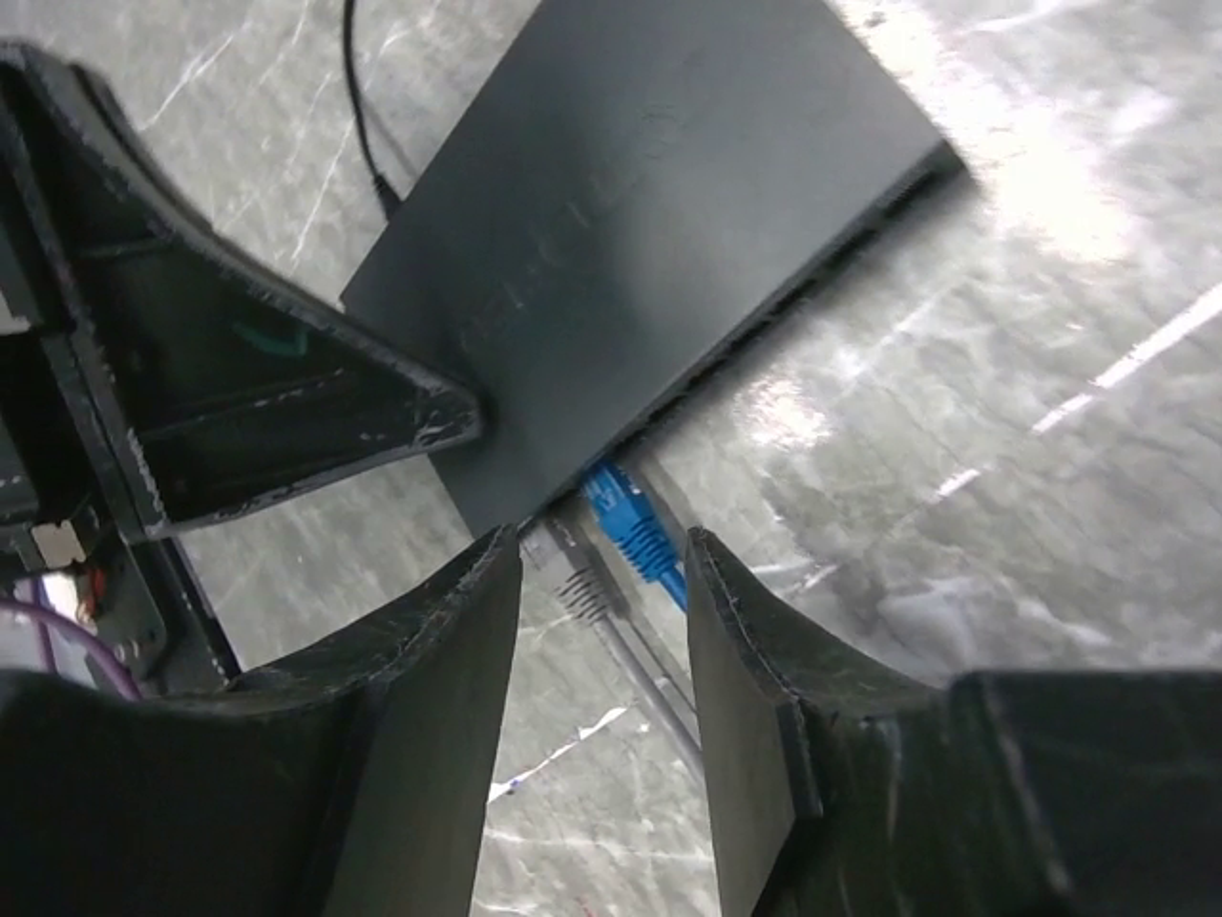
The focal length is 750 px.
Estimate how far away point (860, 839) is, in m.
0.05
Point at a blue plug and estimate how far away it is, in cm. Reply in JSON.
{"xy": [625, 514], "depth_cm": 20.1}
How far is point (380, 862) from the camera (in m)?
0.07
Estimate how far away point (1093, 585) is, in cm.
15.8
